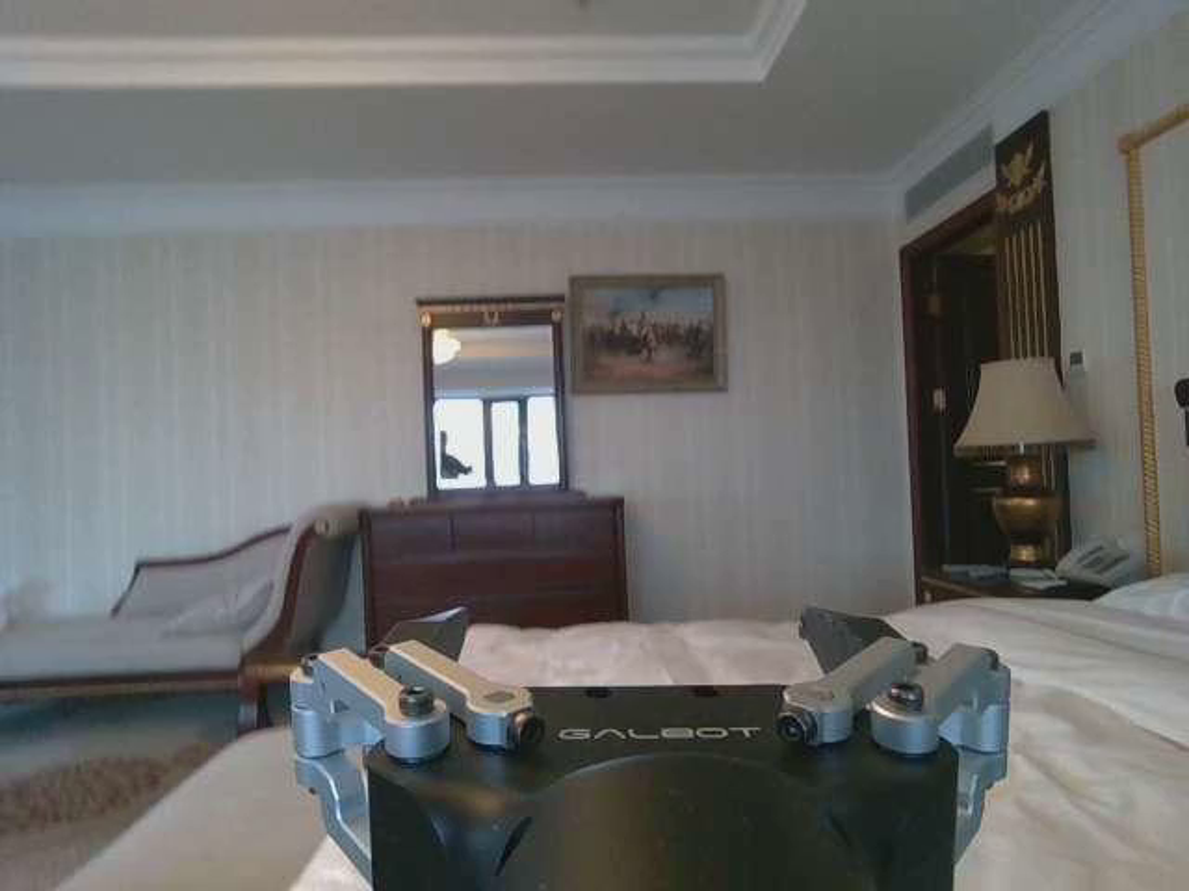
The estimated depth of the dark dresser @ (539, 557) from the camera is 10.5 ft.
Measured across, the painting @ (645, 333) comes to 2.6 ft.
The dark dresser @ (539, 557) and the painting @ (645, 333) sit about 4.2 ft from each other.
